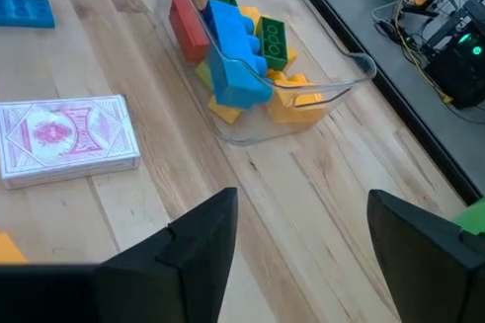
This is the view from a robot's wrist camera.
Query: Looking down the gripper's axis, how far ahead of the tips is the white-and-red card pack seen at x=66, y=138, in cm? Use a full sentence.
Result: Along the gripper's pointing direction, the white-and-red card pack seen at x=66, y=138 lies ahead of the fingertips by 14.1 centimeters.
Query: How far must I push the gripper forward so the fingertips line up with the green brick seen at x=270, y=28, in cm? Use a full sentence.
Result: The remaining forward travel before the fingers are even with the green brick seen at x=270, y=28 is 32.2 centimeters.
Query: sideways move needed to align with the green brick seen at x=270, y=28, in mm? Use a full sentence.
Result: Laterally, the green brick seen at x=270, y=28 lies away from the gripper tips by 16 millimeters to the left.
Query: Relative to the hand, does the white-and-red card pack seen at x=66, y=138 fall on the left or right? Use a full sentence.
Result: The side of the gripper that the white-and-red card pack seen at x=66, y=138 is on is the left.
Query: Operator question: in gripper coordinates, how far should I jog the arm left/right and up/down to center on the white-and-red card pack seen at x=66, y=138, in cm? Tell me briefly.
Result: Go 17.4 centimeters to the left and 2.7 centimeters down.
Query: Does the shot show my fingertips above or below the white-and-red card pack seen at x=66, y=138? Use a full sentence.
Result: In the shot, the fingertips are below the white-and-red card pack seen at x=66, y=138.
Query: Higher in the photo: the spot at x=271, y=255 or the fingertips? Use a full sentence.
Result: The fingertips are higher in the photo.
